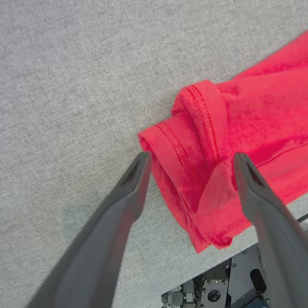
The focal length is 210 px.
What is the true 3D distance from the bunched red hem at (195,128) to the spot at (68,14)? Round it. Write numbers in words.
twelve centimetres
what is distance of the bunched red hem at (195,128) to the camera
Round it. Write numbers in words.
fourteen centimetres
In terms of distance to the camera, which is greater: the spot at (68,14) or the spot at (31,227)?
the spot at (31,227)
So how far away from us is the spot at (252,136) in this picture? Round it. Write numbers in words.
sixteen centimetres
From the camera, how far is the spot at (194,233)? Round it. Write numbers in words.
seventeen centimetres
is the spot at (176,82) further away than 10 centimetres from cam
yes
How far into the scene is the spot at (13,13), counting from the camera? Round it. Write numbers in words.
fifteen centimetres
How far does the camera sit from the spot at (200,52)? Round it. Write numbers in words.
fifteen centimetres
